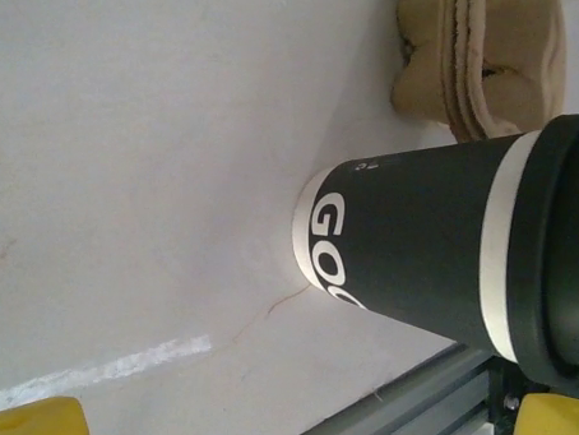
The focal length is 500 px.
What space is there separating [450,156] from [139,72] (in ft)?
0.359

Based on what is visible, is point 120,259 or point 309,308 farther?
point 309,308

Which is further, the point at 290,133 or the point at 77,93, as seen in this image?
the point at 290,133

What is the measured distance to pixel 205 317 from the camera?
0.634 ft

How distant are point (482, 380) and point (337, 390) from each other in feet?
0.550

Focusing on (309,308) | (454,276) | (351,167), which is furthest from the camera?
(309,308)

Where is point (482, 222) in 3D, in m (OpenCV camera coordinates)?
(0.057, 0.002, 0.147)

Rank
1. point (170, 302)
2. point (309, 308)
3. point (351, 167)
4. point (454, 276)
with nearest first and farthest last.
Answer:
point (454, 276), point (170, 302), point (351, 167), point (309, 308)

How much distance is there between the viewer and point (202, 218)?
0.190m

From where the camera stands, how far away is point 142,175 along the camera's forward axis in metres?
0.172

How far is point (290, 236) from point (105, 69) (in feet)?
0.333

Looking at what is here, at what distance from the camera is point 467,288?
0.151 metres

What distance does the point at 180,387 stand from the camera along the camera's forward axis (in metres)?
0.187

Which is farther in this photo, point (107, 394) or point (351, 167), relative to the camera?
point (351, 167)

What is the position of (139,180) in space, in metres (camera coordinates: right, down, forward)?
(-0.051, -0.013, 0.172)

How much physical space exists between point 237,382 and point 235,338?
0.019m

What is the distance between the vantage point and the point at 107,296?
0.544 feet

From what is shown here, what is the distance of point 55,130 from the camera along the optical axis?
15.2cm

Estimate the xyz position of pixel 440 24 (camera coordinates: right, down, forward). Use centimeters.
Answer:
(6.6, -8.4, 22.0)

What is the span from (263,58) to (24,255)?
0.117 meters

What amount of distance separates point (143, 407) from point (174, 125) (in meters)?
0.101

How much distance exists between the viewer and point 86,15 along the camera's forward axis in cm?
15.7

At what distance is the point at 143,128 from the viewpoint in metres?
0.172
